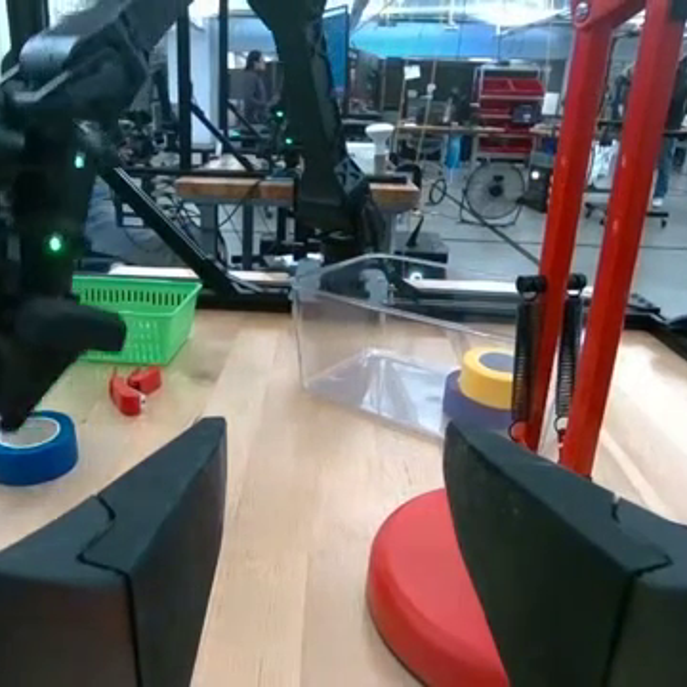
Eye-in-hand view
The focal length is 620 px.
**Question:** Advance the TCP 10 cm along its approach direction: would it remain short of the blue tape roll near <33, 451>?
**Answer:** Yes

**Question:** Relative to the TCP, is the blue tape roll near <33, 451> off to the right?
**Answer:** No

